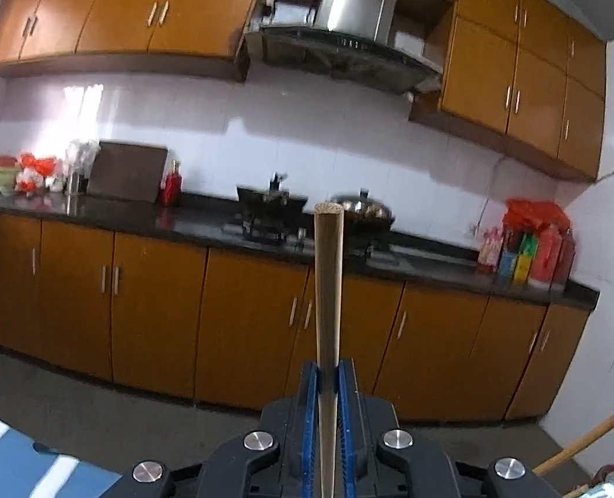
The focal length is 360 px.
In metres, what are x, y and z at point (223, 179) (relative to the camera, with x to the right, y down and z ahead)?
(-0.427, -0.356, 1.780)

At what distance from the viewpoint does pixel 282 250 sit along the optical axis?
4.265 ft

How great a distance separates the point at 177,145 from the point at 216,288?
0.873 metres

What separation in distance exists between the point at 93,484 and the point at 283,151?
1.671 metres

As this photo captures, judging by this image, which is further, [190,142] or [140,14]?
[190,142]

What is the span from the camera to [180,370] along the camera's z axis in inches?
53.21

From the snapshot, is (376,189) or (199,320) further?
(376,189)

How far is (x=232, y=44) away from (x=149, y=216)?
80.0 centimetres

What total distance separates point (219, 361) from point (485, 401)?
1290 millimetres

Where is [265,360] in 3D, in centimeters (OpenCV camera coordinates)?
(-16.7, 43.7, 137.2)

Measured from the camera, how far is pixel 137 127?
1.689 metres

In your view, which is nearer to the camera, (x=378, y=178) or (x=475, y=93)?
(x=475, y=93)

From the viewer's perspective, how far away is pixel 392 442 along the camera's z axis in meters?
0.070

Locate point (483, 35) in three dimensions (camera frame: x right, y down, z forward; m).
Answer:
(0.833, -1.073, 1.383)

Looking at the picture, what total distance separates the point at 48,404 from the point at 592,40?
3440mm

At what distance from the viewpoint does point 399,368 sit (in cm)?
143.2

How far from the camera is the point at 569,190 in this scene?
181.8 cm

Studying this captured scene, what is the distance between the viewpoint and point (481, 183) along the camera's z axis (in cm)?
189.9

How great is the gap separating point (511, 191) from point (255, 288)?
64.18 inches

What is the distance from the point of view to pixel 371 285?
1.349 meters

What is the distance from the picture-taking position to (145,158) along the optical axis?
167.1 cm
